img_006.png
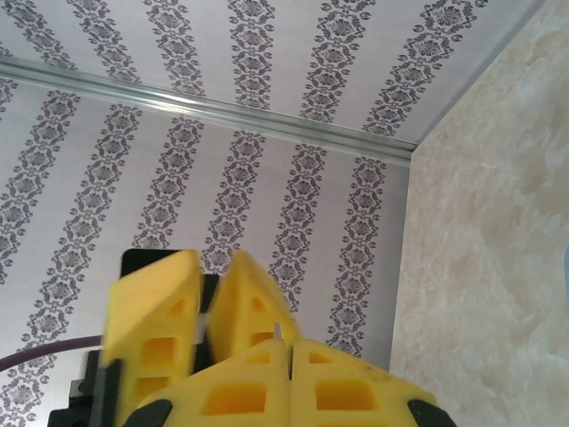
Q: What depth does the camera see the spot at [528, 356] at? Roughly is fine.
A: 0.31 m
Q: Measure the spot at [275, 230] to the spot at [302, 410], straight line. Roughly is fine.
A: 0.69 m
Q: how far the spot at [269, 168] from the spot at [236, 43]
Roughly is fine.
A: 0.26 m
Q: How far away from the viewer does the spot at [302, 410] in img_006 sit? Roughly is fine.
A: 0.06 m
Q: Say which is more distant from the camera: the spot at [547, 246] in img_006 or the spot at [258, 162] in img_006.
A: the spot at [258, 162] in img_006
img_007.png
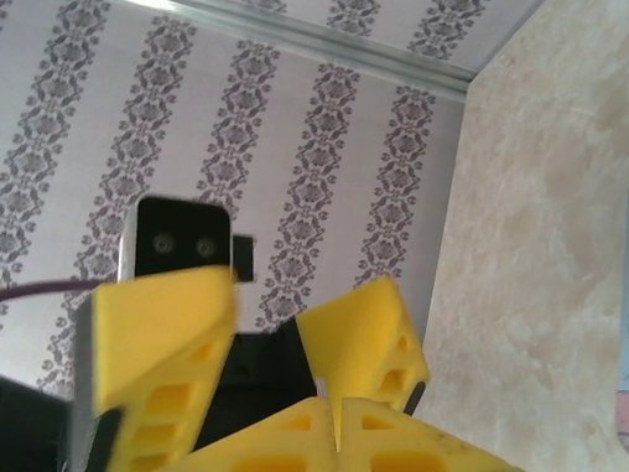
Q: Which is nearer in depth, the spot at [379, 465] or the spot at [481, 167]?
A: the spot at [379, 465]
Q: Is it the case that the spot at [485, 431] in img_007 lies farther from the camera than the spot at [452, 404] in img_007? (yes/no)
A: no
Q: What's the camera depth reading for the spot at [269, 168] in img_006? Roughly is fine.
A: 0.79 m
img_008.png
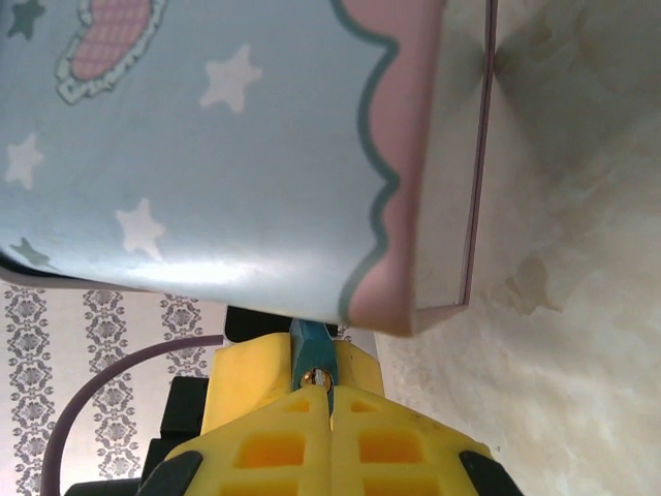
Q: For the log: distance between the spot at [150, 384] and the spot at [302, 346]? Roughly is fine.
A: 0.73 m
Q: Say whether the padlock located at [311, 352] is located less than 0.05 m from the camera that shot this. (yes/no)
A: no
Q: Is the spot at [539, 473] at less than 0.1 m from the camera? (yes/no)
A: no
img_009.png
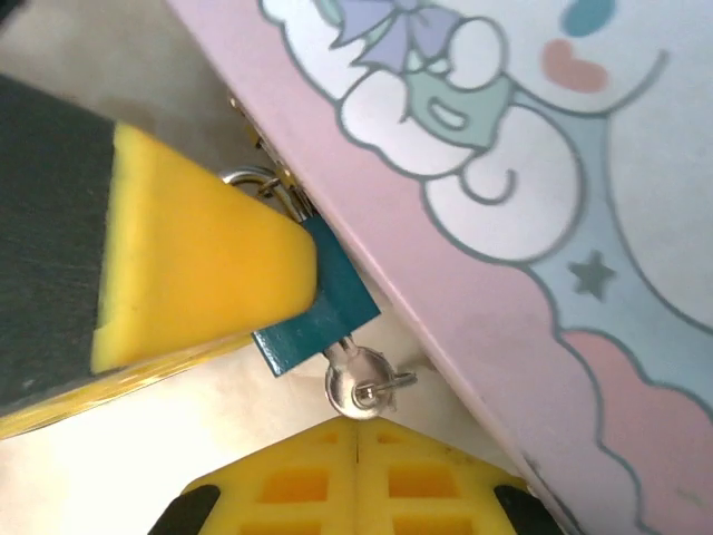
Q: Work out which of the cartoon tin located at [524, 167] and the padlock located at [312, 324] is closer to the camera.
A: the cartoon tin
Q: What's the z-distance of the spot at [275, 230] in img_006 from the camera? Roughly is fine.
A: 0.75 m
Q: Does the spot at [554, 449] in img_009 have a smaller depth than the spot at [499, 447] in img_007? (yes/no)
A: yes
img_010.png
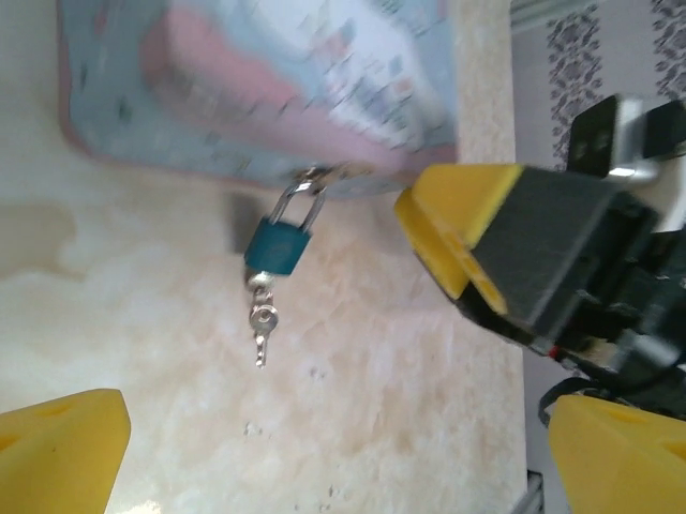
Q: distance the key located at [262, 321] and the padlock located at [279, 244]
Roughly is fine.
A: 0.05 m
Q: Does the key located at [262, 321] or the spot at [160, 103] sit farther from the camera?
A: the key located at [262, 321]
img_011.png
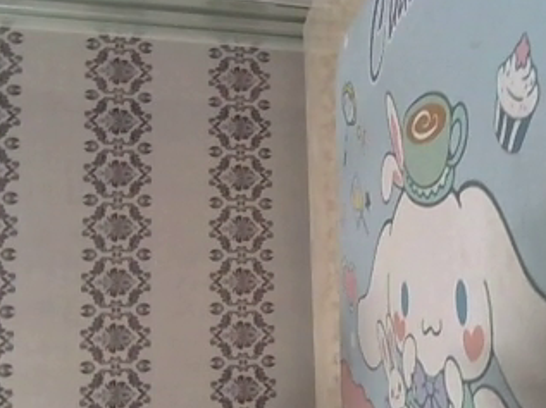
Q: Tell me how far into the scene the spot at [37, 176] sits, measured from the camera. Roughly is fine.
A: 0.77 m
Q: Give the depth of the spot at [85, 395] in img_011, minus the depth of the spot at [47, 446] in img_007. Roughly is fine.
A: 0.51 m
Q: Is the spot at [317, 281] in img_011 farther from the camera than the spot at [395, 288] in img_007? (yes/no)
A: yes
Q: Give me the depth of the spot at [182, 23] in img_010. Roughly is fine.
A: 0.10 m
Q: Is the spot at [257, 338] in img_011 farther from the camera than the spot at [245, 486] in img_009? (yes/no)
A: yes
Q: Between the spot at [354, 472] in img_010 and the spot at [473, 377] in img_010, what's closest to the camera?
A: the spot at [354, 472] in img_010
